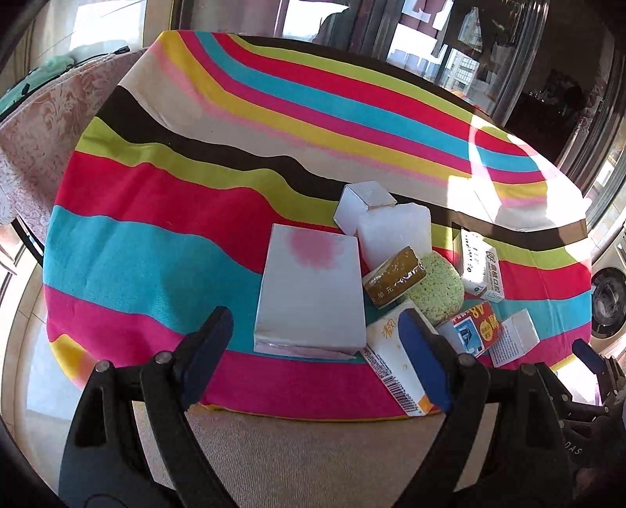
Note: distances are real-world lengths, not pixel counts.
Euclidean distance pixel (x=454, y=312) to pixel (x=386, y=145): 0.302 metres
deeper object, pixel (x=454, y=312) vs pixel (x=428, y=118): Pixel (x=428, y=118)
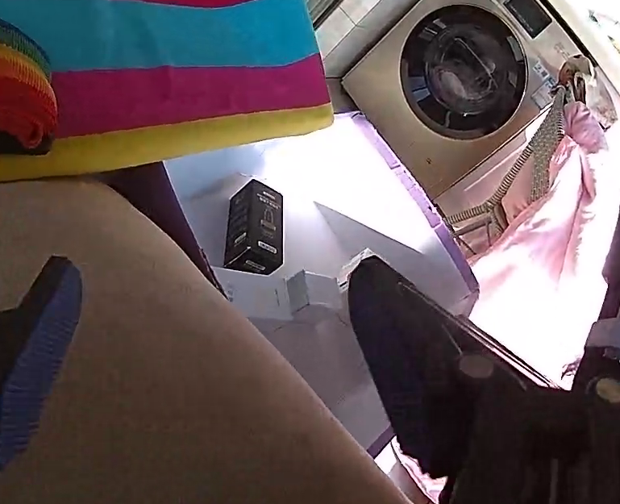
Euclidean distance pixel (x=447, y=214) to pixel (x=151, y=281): 1.763 metres
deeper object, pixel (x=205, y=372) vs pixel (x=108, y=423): Pixel (x=205, y=372)
